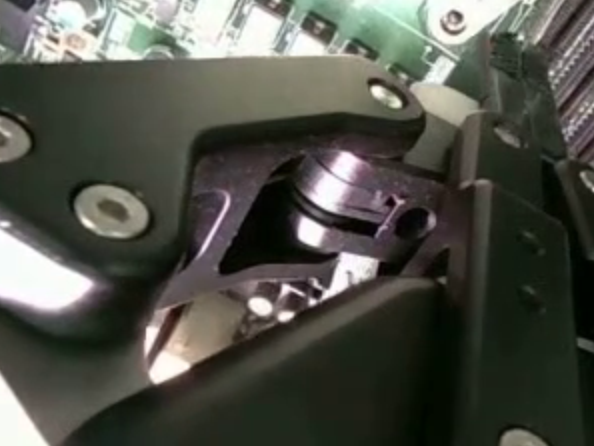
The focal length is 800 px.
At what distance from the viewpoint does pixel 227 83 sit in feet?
0.337

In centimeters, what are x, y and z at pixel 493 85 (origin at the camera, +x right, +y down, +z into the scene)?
(3.4, -2.4, 13.7)

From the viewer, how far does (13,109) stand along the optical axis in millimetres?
83

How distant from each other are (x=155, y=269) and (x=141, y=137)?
0.058 feet

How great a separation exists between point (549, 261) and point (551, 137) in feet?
0.138

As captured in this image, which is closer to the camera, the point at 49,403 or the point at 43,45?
the point at 49,403

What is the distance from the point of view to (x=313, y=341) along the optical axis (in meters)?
0.079

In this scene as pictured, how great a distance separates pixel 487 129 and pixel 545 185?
13mm

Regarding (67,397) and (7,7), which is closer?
(67,397)

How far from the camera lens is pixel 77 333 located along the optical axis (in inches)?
3.04

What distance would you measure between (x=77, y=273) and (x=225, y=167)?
0.030 metres

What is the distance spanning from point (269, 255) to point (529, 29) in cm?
7.9

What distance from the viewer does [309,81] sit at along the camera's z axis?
11.2cm

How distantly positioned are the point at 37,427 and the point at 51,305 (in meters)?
0.011

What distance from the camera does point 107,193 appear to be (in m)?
0.080

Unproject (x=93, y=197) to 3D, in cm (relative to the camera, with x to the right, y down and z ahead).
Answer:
(-1.9, -0.2, 7.9)

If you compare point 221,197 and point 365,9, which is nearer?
point 221,197

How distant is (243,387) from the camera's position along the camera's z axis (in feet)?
0.233

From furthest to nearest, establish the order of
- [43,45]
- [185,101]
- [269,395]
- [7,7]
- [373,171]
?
[43,45]
[7,7]
[373,171]
[185,101]
[269,395]

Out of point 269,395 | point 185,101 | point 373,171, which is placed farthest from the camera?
point 373,171

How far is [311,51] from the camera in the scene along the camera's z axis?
167mm

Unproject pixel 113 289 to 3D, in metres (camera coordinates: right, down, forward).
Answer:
(-0.016, 0.006, 0.074)

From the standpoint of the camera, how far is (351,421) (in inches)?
2.82
